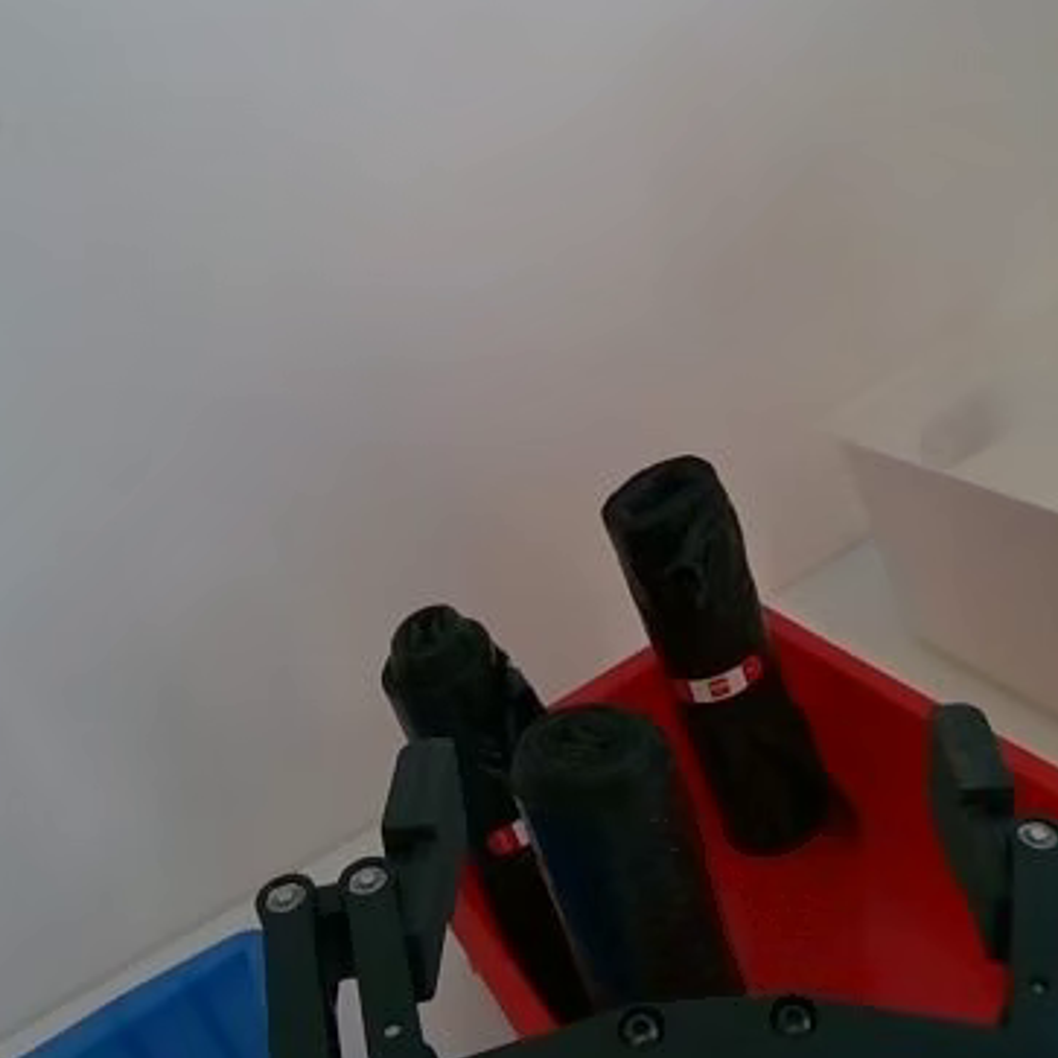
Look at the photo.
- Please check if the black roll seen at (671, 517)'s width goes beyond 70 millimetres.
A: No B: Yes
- A
